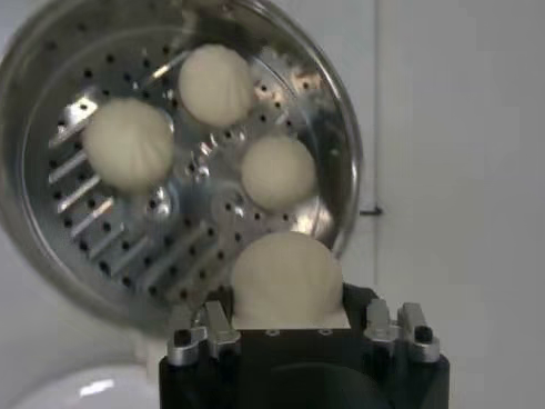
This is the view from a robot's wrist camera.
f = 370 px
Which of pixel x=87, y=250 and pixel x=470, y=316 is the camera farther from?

I think pixel x=470, y=316.

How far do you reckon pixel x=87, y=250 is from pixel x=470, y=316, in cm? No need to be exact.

Just about 63 cm.

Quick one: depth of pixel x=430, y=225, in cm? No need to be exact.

64 cm or so.

